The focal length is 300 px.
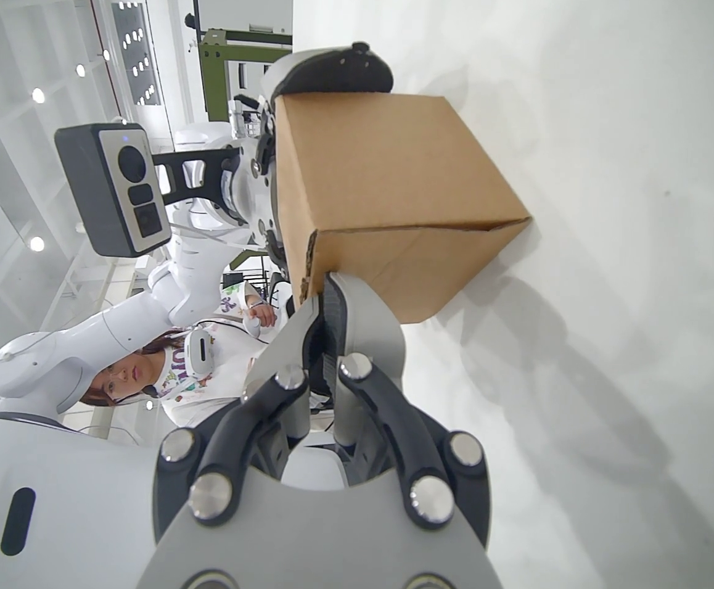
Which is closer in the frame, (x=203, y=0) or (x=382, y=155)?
(x=382, y=155)

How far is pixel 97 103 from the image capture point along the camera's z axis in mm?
4600

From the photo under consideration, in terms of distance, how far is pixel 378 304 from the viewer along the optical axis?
0.330 feet

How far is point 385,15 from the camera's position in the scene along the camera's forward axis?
172mm

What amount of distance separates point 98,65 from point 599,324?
7.65 m

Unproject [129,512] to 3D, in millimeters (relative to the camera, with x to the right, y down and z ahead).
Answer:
(-289, 280, 338)

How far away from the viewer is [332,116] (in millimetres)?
114

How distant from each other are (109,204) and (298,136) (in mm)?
107

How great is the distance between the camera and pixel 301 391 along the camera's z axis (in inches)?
3.27

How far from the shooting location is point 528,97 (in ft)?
0.31

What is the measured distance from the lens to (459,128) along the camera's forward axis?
0.407ft

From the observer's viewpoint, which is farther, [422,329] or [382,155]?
[422,329]

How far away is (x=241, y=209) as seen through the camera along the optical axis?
205 mm

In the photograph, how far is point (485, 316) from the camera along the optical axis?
0.434ft

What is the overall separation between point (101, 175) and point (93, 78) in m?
7.29

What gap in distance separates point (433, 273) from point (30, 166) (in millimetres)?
5959

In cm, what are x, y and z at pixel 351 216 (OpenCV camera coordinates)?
(-0.2, -2.5, 9.1)

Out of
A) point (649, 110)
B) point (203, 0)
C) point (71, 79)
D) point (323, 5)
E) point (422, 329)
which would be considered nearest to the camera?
point (649, 110)

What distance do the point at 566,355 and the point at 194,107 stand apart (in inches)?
274.16

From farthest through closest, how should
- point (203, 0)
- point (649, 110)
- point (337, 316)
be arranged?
point (203, 0)
point (337, 316)
point (649, 110)

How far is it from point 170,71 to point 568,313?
7.13 meters

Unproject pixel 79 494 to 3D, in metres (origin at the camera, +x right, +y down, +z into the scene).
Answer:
(-0.337, 0.246, 0.313)
